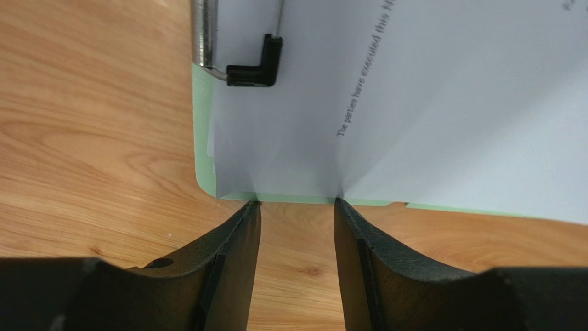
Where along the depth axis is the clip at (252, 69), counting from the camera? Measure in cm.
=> 10.2 cm.
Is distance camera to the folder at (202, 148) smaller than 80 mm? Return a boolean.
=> False
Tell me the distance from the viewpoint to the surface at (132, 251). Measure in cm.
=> 17.3 cm.
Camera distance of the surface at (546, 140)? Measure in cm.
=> 13.7 cm.
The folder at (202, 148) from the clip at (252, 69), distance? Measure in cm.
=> 4.3 cm.
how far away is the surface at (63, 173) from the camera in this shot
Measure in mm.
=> 130 mm.
